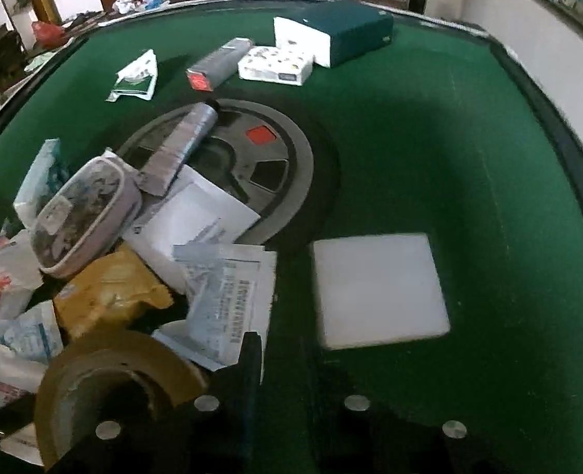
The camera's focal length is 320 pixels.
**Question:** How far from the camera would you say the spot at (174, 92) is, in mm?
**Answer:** It's 330 mm away.

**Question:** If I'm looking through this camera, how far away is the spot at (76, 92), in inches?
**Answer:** Somewhere near 14.3 in.

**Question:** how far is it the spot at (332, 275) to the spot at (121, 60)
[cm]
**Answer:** My estimate is 46.9 cm.

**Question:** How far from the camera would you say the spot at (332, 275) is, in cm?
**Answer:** Depth: 19.9 cm.

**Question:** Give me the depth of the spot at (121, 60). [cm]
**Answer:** About 39.9 cm.

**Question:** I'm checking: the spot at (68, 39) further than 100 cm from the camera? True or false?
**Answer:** true

